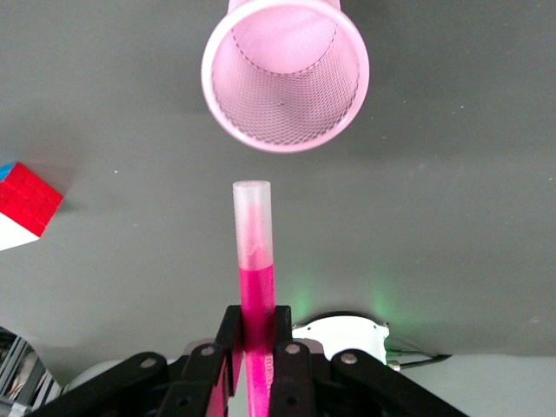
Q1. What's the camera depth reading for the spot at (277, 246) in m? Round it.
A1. 0.46m

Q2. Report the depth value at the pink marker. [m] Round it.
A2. 0.14m

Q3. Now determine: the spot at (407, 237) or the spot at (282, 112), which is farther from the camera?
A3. the spot at (407, 237)

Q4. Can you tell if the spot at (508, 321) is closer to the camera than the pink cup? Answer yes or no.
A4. no

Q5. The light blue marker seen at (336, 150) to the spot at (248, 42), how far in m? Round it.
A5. not visible

